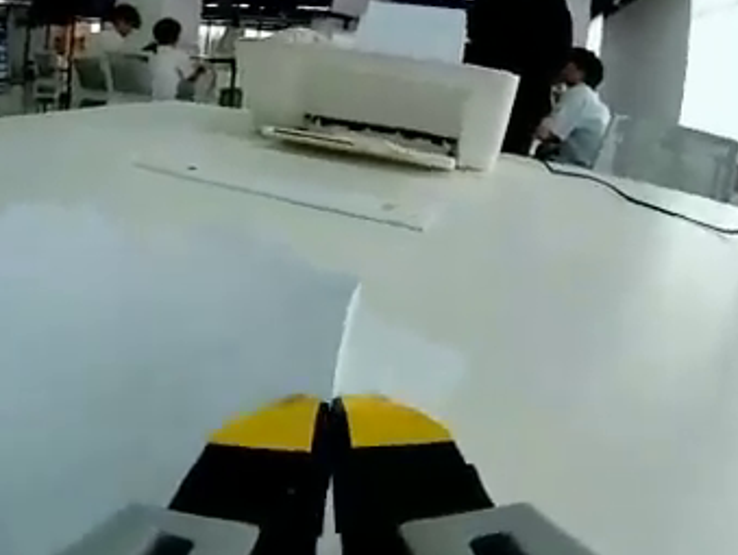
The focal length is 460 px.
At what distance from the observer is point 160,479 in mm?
113

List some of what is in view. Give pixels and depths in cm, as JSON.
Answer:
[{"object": "white printer", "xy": [384, 101], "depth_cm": 63.8}]

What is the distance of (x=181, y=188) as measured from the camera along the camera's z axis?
0.374 metres

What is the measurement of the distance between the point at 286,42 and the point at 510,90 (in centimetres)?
33.3

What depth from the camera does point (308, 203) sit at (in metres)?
0.386

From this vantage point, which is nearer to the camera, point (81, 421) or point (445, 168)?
point (81, 421)

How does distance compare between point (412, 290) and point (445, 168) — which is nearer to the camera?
point (412, 290)

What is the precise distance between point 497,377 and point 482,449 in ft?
0.153

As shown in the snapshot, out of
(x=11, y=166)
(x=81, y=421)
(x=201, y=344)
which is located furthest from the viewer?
(x=11, y=166)

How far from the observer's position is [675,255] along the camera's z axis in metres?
0.385

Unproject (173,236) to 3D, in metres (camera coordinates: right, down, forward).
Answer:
(-0.126, -0.024, 0.277)

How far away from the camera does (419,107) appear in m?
0.632

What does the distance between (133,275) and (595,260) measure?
0.336m

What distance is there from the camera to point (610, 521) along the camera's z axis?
0.115m

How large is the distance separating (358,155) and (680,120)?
4181 millimetres

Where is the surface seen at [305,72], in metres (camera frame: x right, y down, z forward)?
(-0.092, -0.302, 0.628)

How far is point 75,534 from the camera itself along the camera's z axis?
86 millimetres

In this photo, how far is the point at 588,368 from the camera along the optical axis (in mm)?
198
